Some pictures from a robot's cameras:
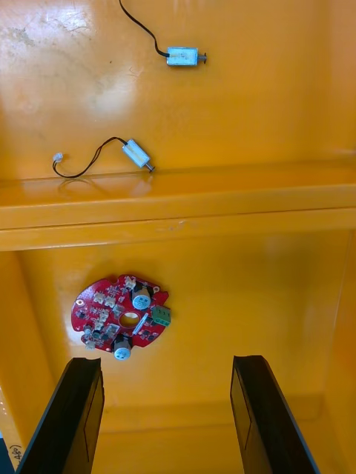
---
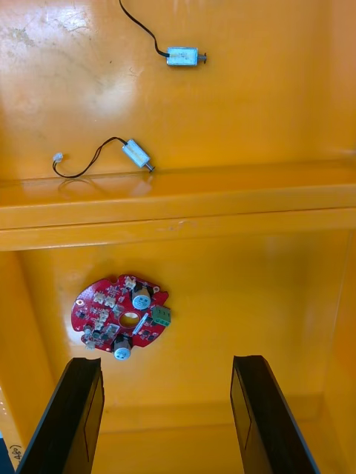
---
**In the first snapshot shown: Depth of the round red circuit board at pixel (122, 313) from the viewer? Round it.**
27 centimeters or so.

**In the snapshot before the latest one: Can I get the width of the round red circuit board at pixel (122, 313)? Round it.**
10 centimeters wide.

